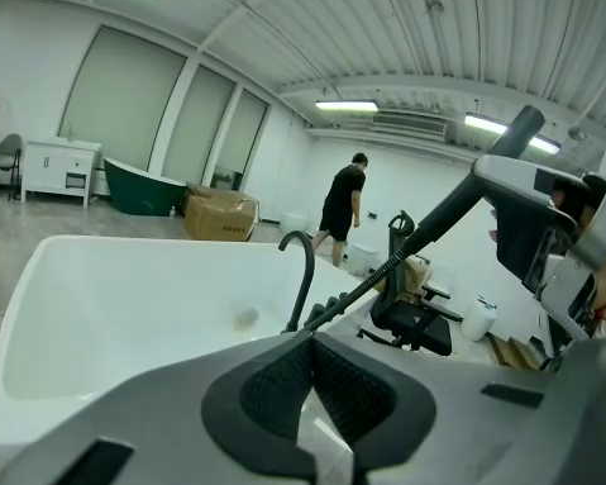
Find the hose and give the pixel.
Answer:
[359, 286]

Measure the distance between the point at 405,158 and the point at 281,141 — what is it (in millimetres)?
2765

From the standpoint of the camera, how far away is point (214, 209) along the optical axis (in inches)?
86.80

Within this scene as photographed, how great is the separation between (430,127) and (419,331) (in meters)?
3.120

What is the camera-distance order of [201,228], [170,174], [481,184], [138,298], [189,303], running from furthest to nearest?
[170,174]
[201,228]
[189,303]
[138,298]
[481,184]

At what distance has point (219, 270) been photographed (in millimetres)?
999

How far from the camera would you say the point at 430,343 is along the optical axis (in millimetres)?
988

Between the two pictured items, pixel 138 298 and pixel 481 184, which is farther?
pixel 138 298

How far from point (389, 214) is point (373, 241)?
0.612m

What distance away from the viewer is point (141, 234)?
6.017 feet

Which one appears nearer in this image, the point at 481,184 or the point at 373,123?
the point at 481,184

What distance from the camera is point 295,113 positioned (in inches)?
158.64

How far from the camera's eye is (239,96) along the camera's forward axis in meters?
3.094

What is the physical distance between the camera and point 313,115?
4.114 metres

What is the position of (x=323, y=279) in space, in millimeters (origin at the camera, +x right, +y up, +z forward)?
(138, -253, 1290)

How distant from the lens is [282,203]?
4.952m

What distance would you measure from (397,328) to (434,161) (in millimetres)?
3362

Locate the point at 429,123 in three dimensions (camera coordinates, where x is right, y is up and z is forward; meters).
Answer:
(1.981, 1.887, 2.366)
